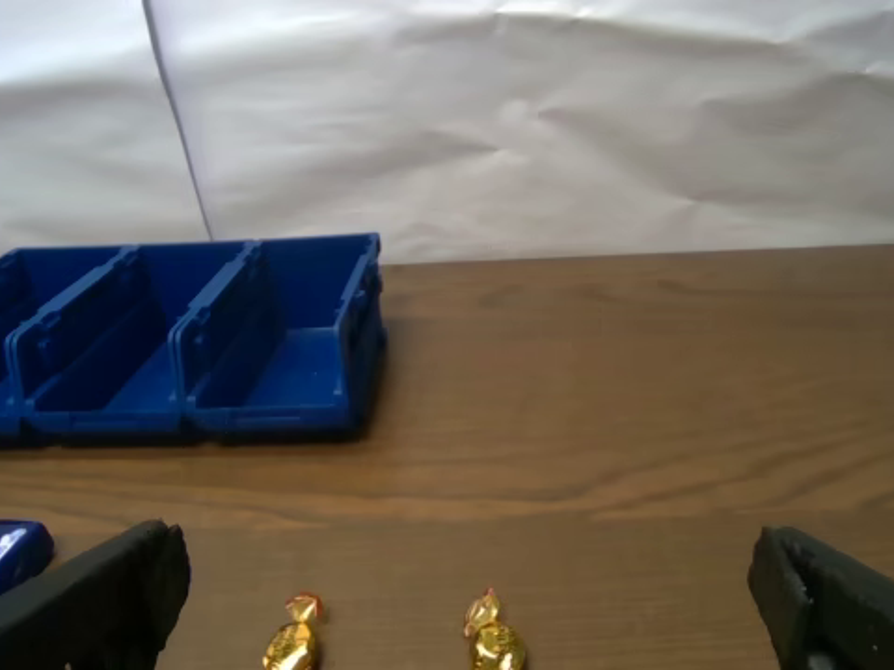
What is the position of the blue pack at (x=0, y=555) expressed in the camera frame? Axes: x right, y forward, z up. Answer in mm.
[-219, 280, -99]
